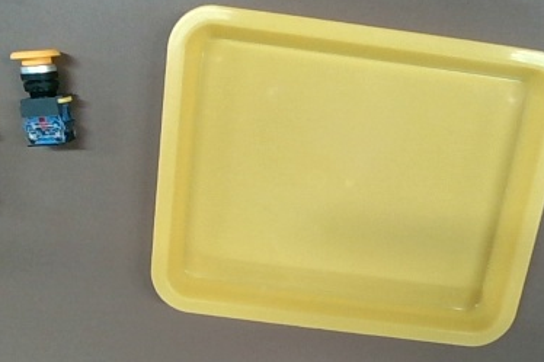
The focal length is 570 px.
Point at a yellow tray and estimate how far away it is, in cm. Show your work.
Location: (194, 167)
Opposite edges: (335, 329), (375, 27)
Size in the image = sqrt((375 - 335)^2 + (329 - 27)^2) = 305 px
True size: about 26.5 cm
Distance from the camera = focal length * true size / size in the image = 570 * 26.5 / 305 = 49.5 cm
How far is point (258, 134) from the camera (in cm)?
49.6
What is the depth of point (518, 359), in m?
0.55
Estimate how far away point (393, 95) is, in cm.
48.6
